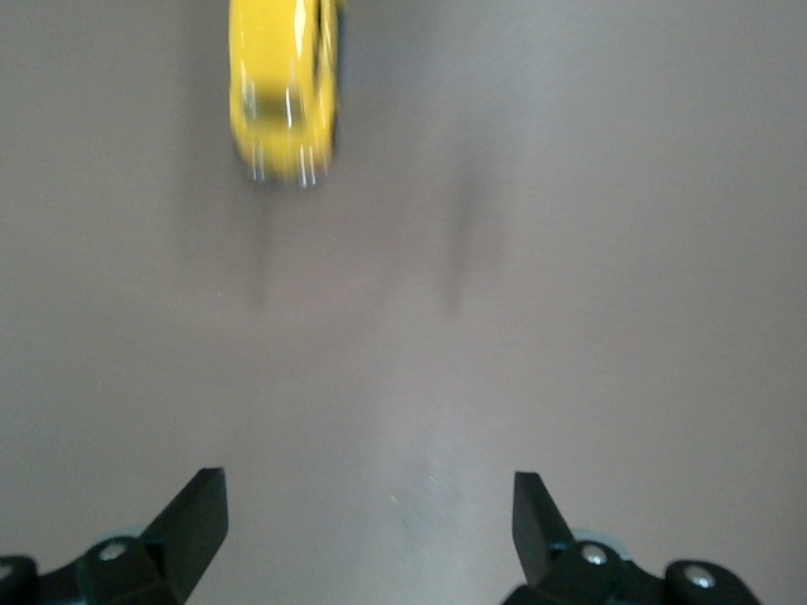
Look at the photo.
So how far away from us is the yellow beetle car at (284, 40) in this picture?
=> 0.178 m.
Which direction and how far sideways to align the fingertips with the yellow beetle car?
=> Left: 0.034 m.
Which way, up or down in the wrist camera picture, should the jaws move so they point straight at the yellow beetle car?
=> Up.
